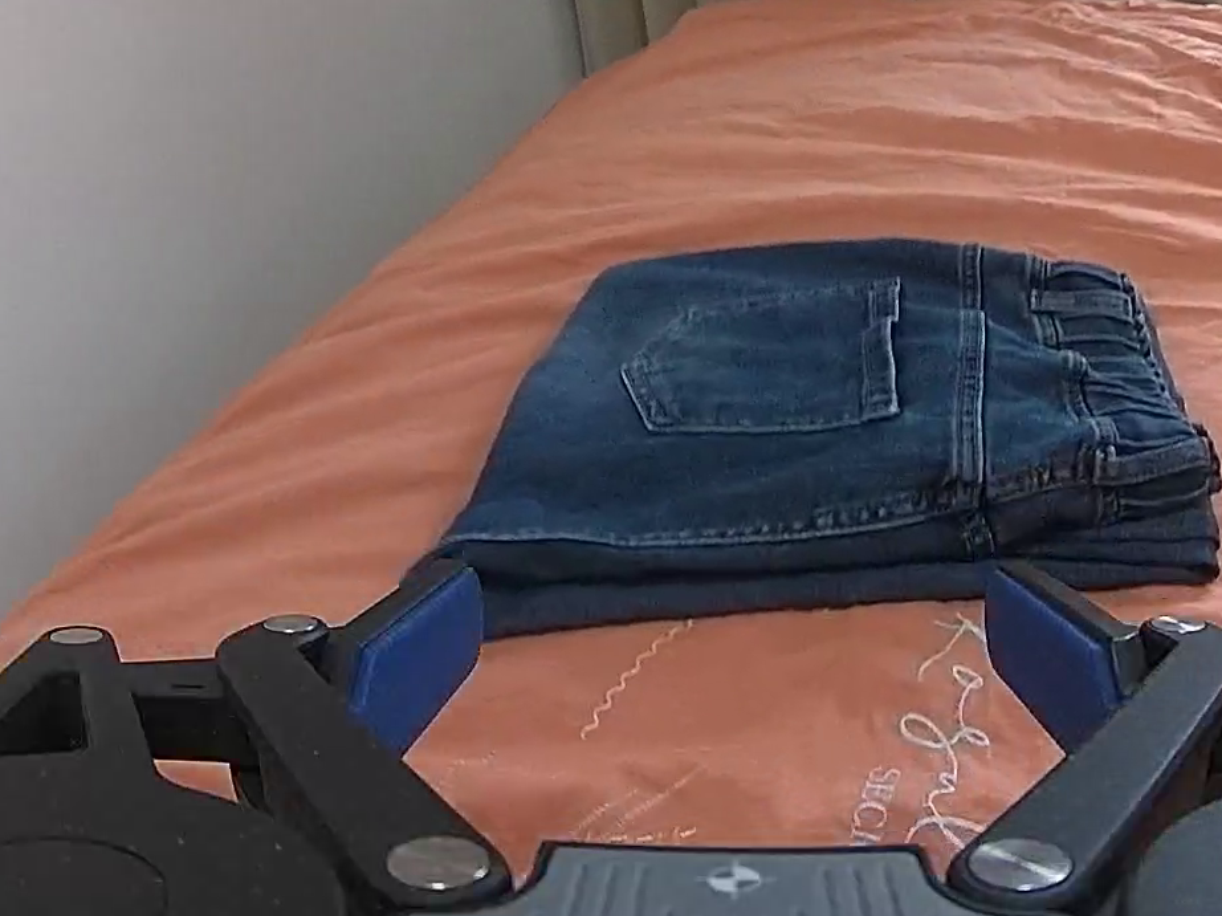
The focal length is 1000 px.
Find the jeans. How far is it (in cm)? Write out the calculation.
Location: (782, 426)
Endpoints: (492, 451), (1179, 398)
Apparent size = sqrt((1179 - 492)**2 + (451 - 398)**2) = 689 px
True size ~ 30.6 cm
Distance from the camera = focal length * true size / apparent size = 1000 * 30.6 / 689 = 44.4 cm
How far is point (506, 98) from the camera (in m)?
1.795
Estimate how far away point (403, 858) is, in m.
0.062
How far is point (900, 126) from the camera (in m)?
0.840
